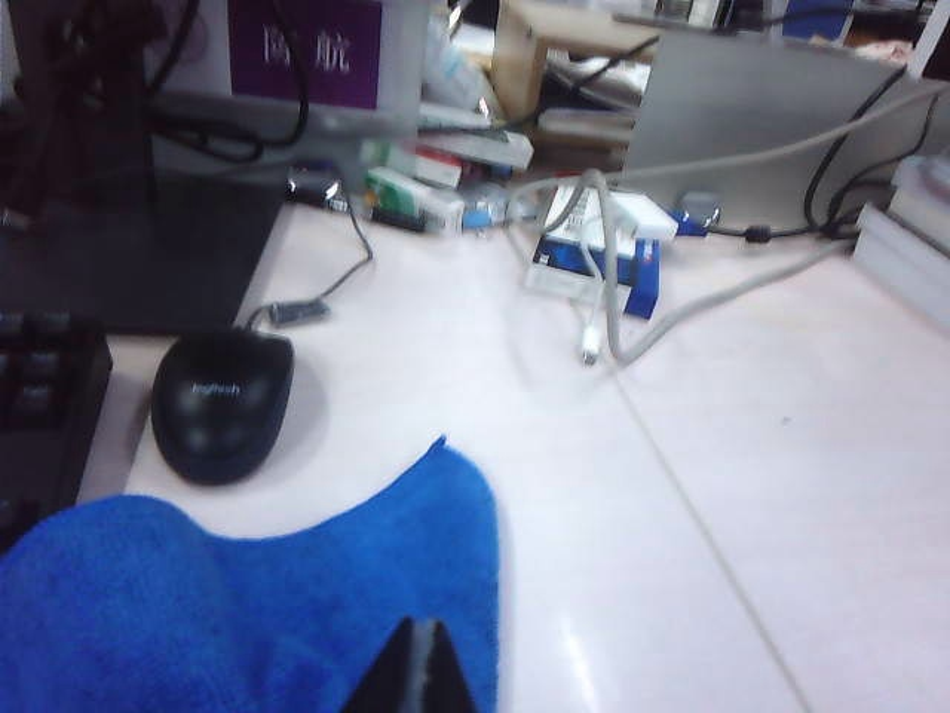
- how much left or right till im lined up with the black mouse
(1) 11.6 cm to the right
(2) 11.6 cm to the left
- 2
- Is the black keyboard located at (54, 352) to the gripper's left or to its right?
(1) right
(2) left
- 2
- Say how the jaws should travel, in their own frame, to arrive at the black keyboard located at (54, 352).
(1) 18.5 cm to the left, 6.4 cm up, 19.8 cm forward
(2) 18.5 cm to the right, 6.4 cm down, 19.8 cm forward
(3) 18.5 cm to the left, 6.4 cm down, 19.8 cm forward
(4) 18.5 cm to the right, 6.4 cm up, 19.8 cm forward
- 3
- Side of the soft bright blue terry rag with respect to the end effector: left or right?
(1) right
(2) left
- 2
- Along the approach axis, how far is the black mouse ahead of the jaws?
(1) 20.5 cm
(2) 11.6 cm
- 1
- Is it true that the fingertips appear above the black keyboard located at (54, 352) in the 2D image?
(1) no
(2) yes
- 1
